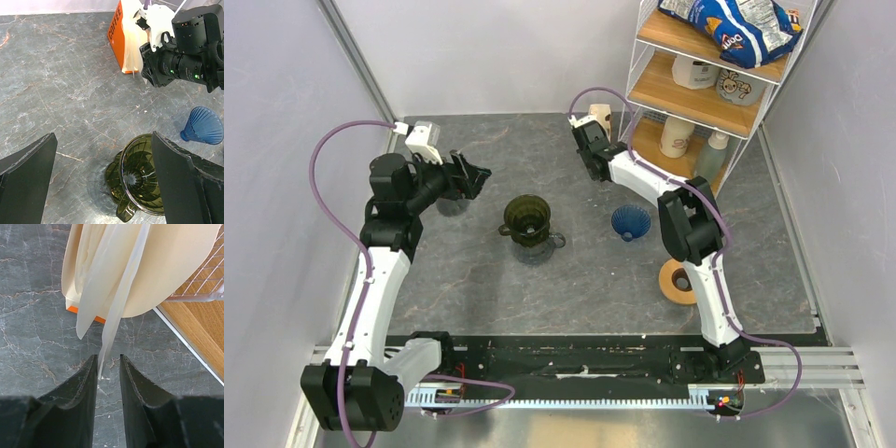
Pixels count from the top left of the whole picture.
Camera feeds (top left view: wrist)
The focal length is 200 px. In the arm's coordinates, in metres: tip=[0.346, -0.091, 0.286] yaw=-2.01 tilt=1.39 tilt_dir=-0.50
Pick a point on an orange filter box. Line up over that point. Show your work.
Orange filter box: at (115, 28)
Where the gripper would land: (62, 188)
Gap right in the picture ≈ 0.091 m
Gap up in the picture ≈ 0.390 m
Picture right, in the arm's axes = (cos(yaw), sin(yaw)) = (cos(-2.01), sin(-2.01)) = (-0.425, -0.905)
Picture up, in the arm's axes = (-sin(yaw), cos(yaw)) = (0.905, -0.425)
Move = gap right × picture right + gap up × picture up = 0.091 × (-0.425, -0.905) + 0.390 × (0.905, -0.425) = (0.314, -0.248) m
Goal = tip + move = (0.346, -0.091) + (0.314, -0.248) = (0.660, -0.339) m
Length of the move = √(0.314² + (-0.248)²) = 0.400 m
Already lined up (within 0.02 m)? 0.400 ≥ 0.02, so no
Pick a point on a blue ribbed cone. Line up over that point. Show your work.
Blue ribbed cone: at (203, 125)
Where the gripper would land: (62, 188)
Gap right in the picture ≈ 0.319 m
Gap up in the picture ≈ 0.149 m
Picture right, in the arm's axes = (cos(yaw), sin(yaw)) = (cos(-2.01), sin(-2.01)) = (-0.425, -0.905)
Picture up, in the arm's axes = (-sin(yaw), cos(yaw)) = (0.905, -0.425)
Move = gap right × picture right + gap up × picture up = 0.319 × (-0.425, -0.905) + 0.149 × (0.905, -0.425) = (-0.001, -0.352) m
Goal = tip + move = (0.346, -0.091) + (-0.001, -0.352) = (0.345, -0.443) m
Length of the move = √((-0.001)² + (-0.352)²) = 0.352 m
Already lined up (within 0.02 m)? 0.352 ≥ 0.02, so no
